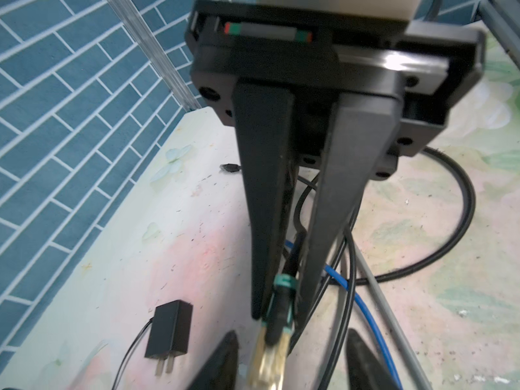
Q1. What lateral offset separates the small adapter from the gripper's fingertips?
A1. It comes to 122 mm left.

